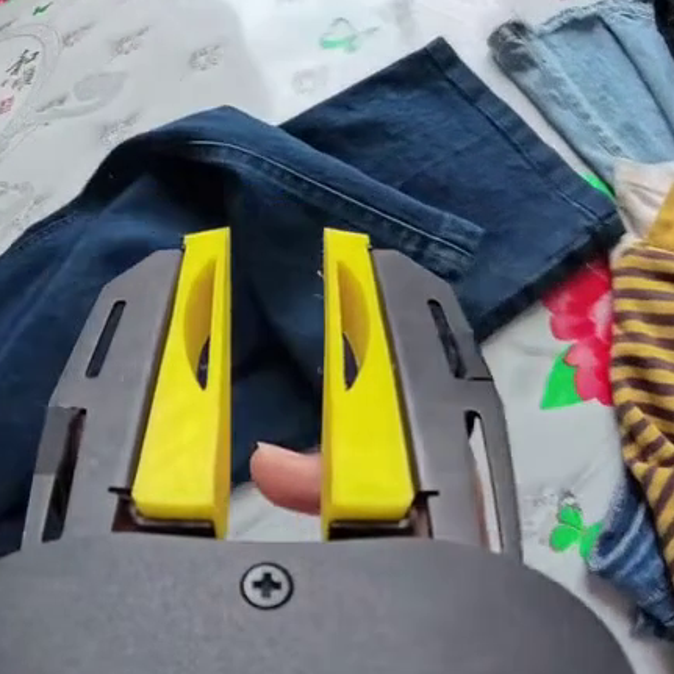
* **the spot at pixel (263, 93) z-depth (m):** 0.334
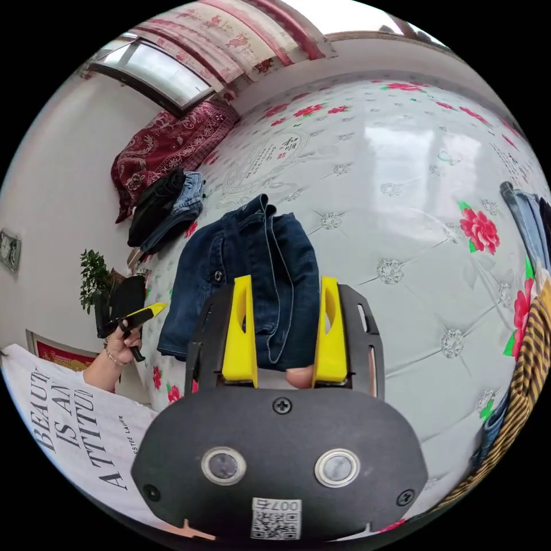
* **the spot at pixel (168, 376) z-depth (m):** 0.360
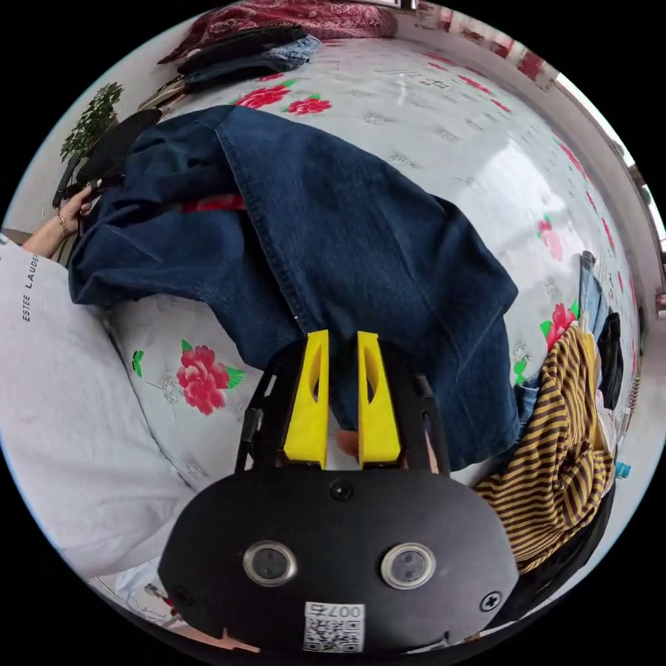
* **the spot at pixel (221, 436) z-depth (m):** 0.199
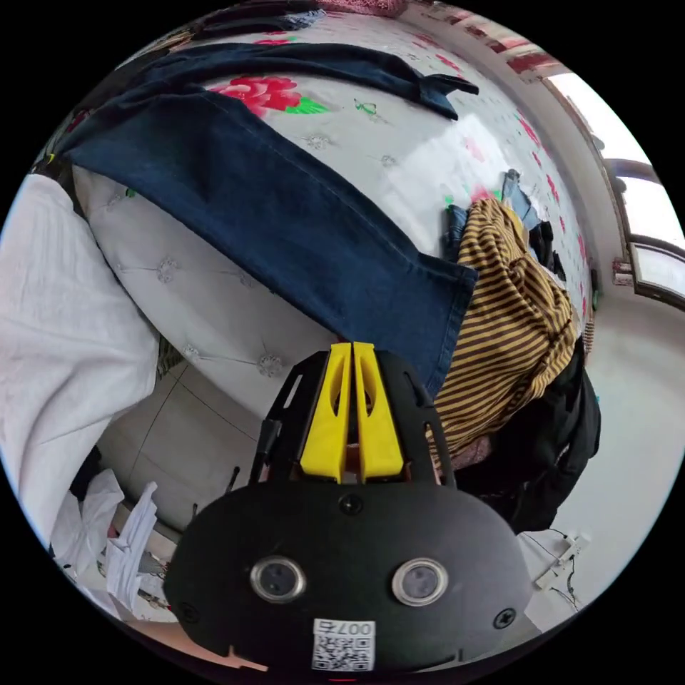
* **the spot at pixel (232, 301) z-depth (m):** 0.231
